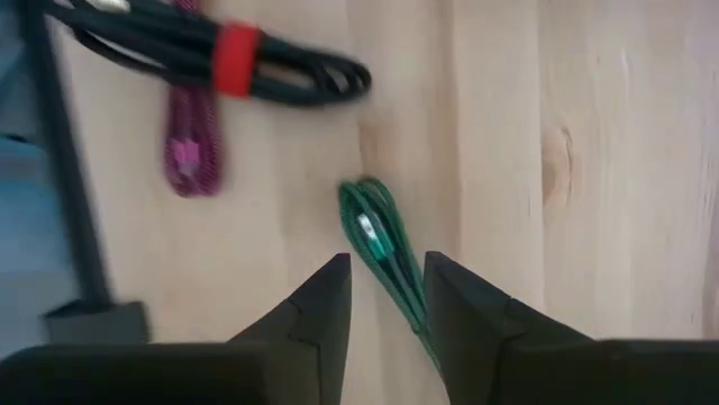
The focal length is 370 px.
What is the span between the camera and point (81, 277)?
8.14 inches

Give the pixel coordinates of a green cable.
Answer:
(382, 243)

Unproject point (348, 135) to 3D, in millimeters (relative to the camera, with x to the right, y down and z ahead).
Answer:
(-4, -35, 188)

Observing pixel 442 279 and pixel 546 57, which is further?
pixel 546 57

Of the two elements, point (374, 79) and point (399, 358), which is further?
point (399, 358)

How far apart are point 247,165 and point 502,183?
13.3 cm

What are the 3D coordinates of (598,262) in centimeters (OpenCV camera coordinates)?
(12.8, 3.1, 19.2)

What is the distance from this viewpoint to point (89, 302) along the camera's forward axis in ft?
0.682

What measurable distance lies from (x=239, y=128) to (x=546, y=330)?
16.9 cm

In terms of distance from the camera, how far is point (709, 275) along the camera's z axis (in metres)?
0.191

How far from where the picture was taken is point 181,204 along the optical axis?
197 millimetres

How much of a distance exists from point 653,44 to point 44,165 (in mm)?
321

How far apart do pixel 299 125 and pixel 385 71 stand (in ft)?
0.169

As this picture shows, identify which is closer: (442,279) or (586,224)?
(442,279)

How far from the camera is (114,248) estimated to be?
20.3 centimetres

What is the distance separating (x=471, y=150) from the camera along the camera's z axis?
186 millimetres

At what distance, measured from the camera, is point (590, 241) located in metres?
0.191

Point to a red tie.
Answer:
(225, 51)

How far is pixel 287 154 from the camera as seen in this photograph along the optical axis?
19.1 centimetres
